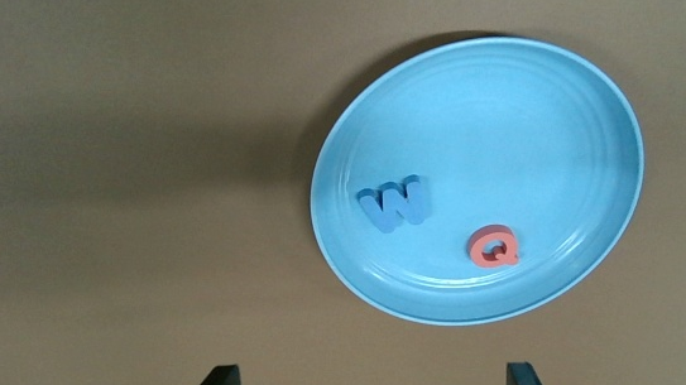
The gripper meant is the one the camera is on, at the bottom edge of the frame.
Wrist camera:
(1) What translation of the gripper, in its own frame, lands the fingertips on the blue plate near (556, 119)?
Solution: It's 10.0cm to the right, 9.0cm up and 13.3cm forward in the gripper's frame.
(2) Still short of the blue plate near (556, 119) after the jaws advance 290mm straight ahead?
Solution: No.
